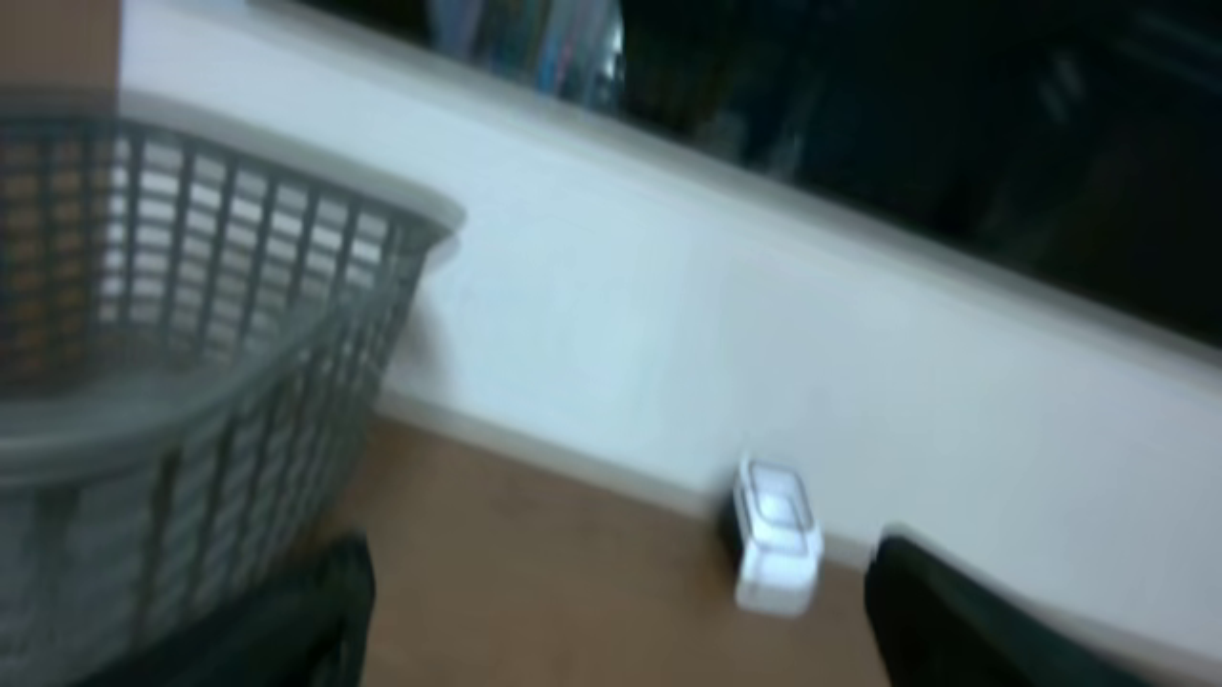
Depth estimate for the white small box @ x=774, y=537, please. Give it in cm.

65.0 cm.

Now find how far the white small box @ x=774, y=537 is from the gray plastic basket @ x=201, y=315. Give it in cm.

59.5 cm.

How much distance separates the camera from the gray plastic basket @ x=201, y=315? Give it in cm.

55.7 cm.

